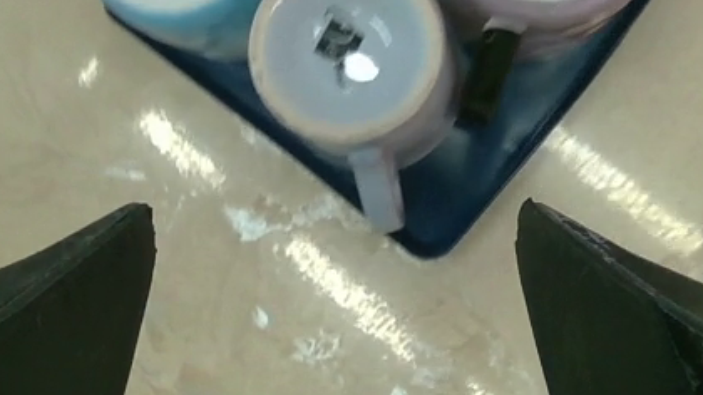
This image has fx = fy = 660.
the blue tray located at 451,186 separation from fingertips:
0.170 m
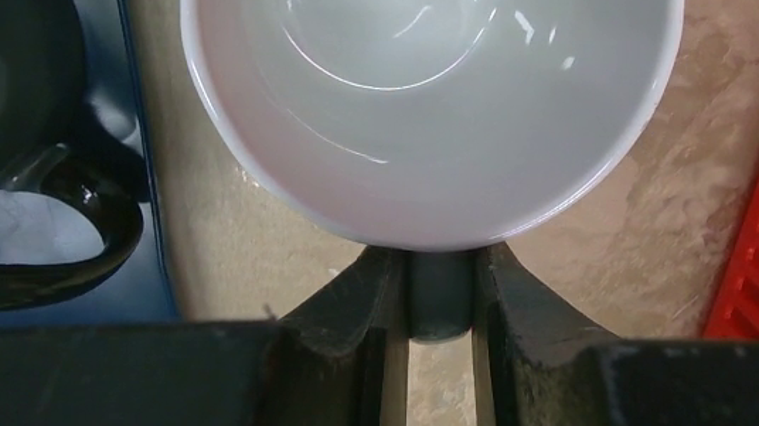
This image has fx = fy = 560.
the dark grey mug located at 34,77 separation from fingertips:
0.104 m
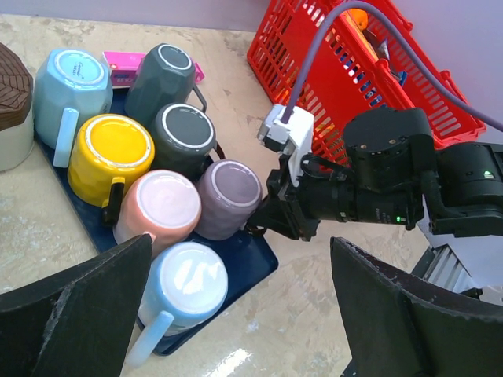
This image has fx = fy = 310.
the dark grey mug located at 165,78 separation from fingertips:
0.328 m
